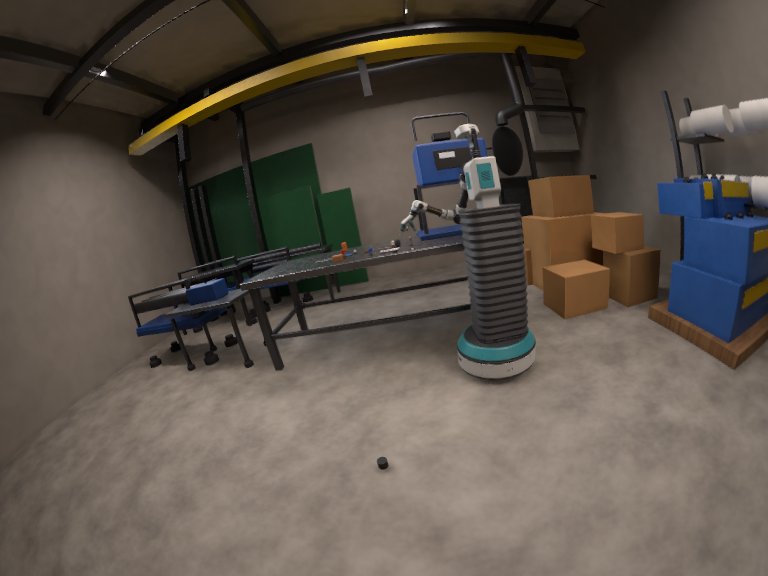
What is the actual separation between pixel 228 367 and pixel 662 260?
574.6 cm

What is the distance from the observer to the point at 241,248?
206.92 inches

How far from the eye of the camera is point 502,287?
1.65 metres

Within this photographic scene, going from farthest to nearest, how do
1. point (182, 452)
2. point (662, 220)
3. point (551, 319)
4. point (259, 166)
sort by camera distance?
point (259, 166) > point (662, 220) > point (551, 319) > point (182, 452)

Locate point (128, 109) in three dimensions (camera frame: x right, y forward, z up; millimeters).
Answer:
(-4472, 2962, 3124)

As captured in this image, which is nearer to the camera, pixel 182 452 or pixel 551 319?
pixel 182 452

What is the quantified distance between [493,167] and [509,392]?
1.36 m

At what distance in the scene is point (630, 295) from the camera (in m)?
2.09

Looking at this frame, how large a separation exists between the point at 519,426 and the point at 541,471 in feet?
1.08

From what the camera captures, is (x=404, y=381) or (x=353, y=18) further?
(x=353, y=18)

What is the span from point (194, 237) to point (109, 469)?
4538 mm

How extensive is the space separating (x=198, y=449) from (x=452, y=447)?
1.61 metres

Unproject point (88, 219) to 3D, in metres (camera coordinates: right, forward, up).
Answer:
(-4.277, 2.550, 0.991)

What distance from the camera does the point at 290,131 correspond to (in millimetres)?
4736

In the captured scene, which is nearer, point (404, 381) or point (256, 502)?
point (256, 502)

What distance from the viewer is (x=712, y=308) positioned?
1098mm

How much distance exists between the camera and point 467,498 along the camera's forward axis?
0.97 m

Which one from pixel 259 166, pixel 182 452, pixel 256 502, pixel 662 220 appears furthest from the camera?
pixel 259 166

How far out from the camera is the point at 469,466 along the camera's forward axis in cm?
114.4

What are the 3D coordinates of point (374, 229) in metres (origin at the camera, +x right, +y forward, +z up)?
(-0.172, 5.188, 1.060)

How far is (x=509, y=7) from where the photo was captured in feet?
8.65

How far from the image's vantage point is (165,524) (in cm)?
82.7

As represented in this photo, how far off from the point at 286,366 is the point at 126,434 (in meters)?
1.68
